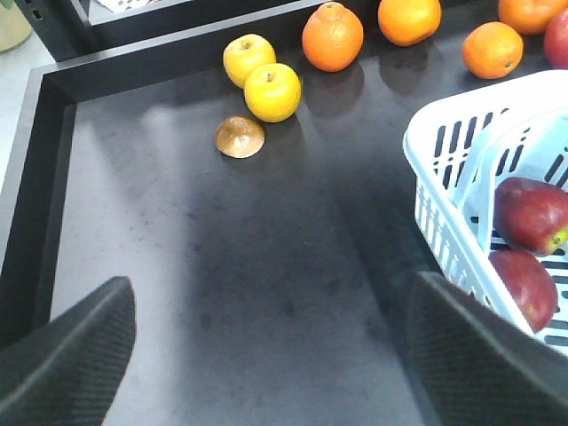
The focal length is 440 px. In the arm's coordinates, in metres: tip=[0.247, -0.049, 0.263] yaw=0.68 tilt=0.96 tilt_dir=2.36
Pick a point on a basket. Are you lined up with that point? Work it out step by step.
Basket: at (498, 132)
Spot straight below the gripper: below the image
Error right in the image: about 0.143 m
Error up in the image: about 0.169 m
Image right, in the arm's axes = (cos(yaw), sin(yaw)) = (cos(0.68), sin(0.68)) = (0.778, 0.629)
Image up, in the arm's axes = (-sin(yaw), cos(yaw)) = (-0.629, 0.778)
Move = error right * image right + error up * image up = 0.143 * (0.778, 0.629) + 0.169 * (-0.629, 0.778) = (0.005, 0.221) m
Goal = tip + move = (0.247, -0.049) + (0.005, 0.221) = (0.252, 0.172) m
Length of the move = sqrt(0.005^2 + 0.221^2) = 0.221 m
Lined up (within 0.02 m)? 0.221 >= 0.02, so no
